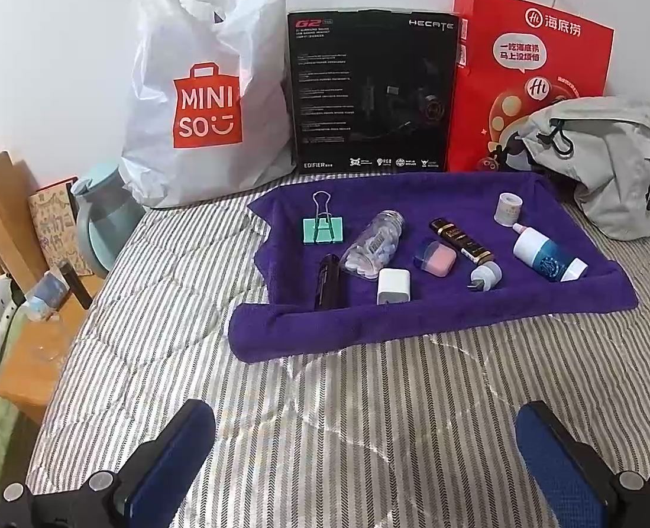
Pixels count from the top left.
**How far does the white charger at (394, 287) sit from the white Miniso bag at (200, 102), in cm? No need to be exact.**
around 30 centimeters

**How far does the white-and-blue bottle at (546, 259) sit from the pink case at (435, 259), in cm? No need to be exact.**
around 11 centimeters

**How far does the spot at (344, 404) sit from the black headset box at (372, 90), in cm? No need to be exact.**
around 37 centimeters

**How far does the dark gold-trimmed tube at (461, 239) sit from the purple towel at (431, 315), in cm? No need to be exact.**
around 12 centimeters

**How far does the spot at (310, 462) sit from the tape roll at (508, 209), in cm? No need to be exact.**
around 34 centimeters

**How far does the green binder clip at (323, 229) sit from the black stick at (327, 281), in cm? No need to be exact.**
around 8 centimeters

